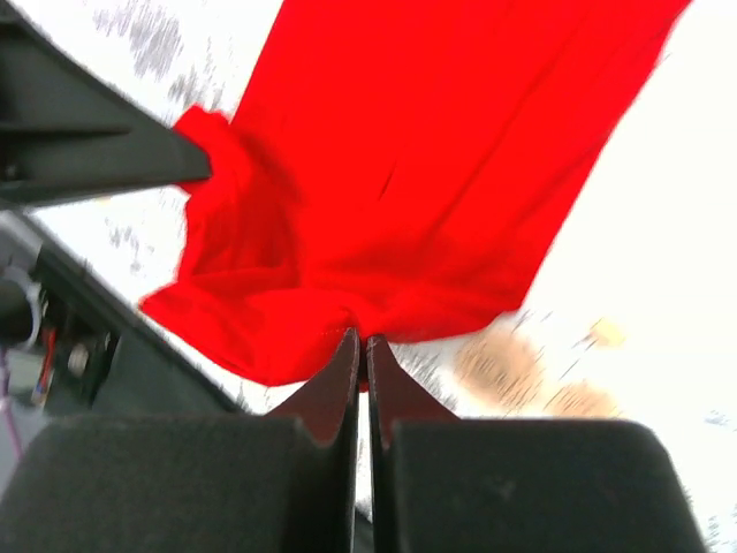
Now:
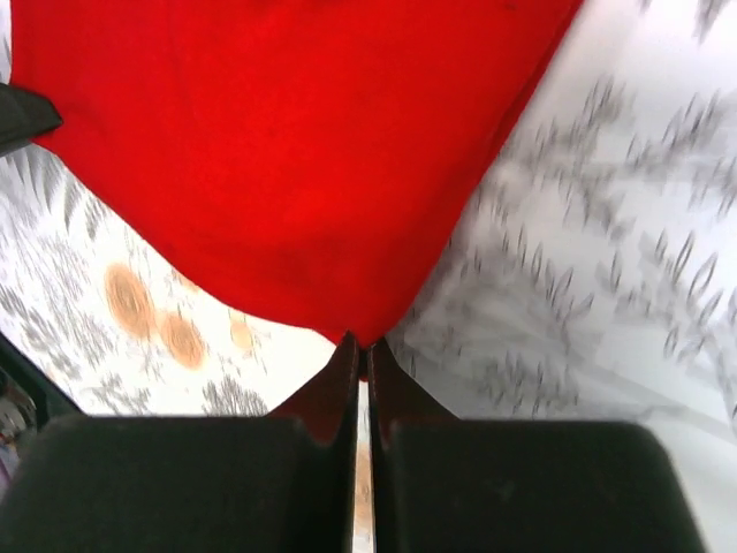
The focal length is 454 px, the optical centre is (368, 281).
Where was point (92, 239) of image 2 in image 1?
hidden
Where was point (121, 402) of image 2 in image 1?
hidden
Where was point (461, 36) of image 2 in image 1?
[631, 42]
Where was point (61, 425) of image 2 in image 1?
on the gripper
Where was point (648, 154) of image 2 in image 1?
out of view
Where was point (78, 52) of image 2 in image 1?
[309, 39]
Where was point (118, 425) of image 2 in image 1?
on the gripper
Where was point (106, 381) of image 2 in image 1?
hidden
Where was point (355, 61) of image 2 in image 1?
[555, 52]
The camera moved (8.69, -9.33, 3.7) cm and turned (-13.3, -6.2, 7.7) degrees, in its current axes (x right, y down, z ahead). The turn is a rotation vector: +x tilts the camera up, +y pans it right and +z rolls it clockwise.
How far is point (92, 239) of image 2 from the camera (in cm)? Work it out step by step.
In image 1: hidden, so can't triangulate
Depth ≈ 22.9 cm
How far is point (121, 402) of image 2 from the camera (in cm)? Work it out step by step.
In image 1: hidden, so can't triangulate
Depth ≈ 26.5 cm
